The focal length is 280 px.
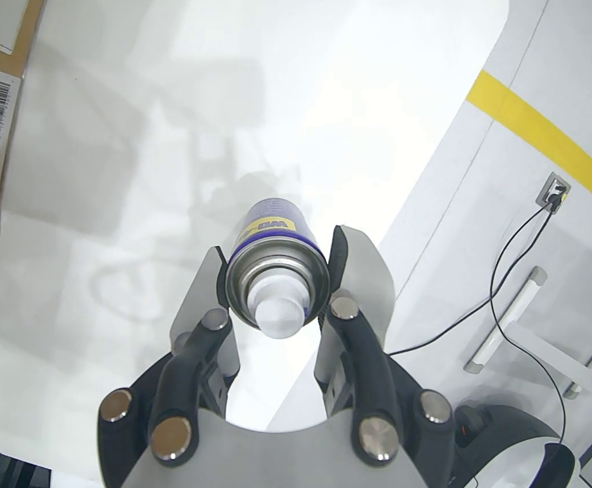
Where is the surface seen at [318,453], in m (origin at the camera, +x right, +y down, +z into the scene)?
(0.005, 0.048, 0.063)

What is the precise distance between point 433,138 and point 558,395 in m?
1.763

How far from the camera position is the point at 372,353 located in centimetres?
7.5

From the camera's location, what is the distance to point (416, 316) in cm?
97.5

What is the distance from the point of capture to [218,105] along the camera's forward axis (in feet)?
0.647

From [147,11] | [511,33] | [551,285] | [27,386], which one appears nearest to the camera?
[147,11]

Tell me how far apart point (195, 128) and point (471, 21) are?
23.6 centimetres

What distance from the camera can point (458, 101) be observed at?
22.8 centimetres

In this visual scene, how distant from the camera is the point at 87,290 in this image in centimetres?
21.8

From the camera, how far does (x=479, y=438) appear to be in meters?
1.083

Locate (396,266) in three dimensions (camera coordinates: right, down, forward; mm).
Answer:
(320, 82, 893)

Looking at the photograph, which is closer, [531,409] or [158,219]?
[158,219]

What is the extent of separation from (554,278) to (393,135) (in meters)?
1.293

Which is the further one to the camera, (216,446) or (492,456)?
(492,456)

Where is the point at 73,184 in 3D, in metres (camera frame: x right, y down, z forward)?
(-0.162, -0.042, 0.193)

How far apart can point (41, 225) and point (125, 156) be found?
0.083 metres

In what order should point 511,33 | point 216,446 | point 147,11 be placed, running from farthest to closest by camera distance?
point 511,33, point 147,11, point 216,446

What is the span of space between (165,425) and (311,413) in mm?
1142

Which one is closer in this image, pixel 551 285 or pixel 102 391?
pixel 102 391

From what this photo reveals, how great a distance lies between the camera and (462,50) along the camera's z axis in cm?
21.4

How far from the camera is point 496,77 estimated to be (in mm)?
800

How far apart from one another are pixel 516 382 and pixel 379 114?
1.515 m

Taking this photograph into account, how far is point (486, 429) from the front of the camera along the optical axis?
3.608ft
